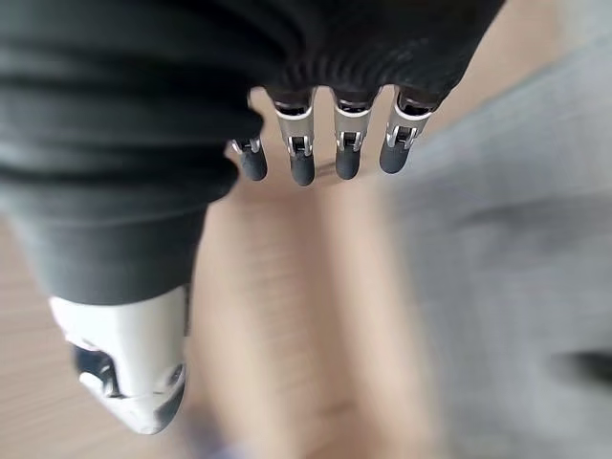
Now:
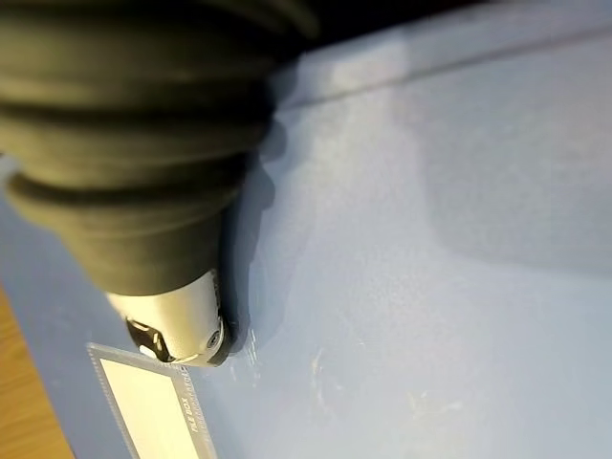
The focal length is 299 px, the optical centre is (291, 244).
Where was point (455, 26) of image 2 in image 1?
out of view
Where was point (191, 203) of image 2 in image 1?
on the gripper
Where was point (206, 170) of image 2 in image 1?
on the gripper
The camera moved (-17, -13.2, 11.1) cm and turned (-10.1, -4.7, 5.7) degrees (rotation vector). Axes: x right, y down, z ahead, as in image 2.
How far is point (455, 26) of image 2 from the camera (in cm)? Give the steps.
In image 1: out of view, so can't triangulate
Depth ≈ 5.3 cm
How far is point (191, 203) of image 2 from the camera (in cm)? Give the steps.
In image 1: it moves with the camera, so can't triangulate
Depth ≈ 7.4 cm
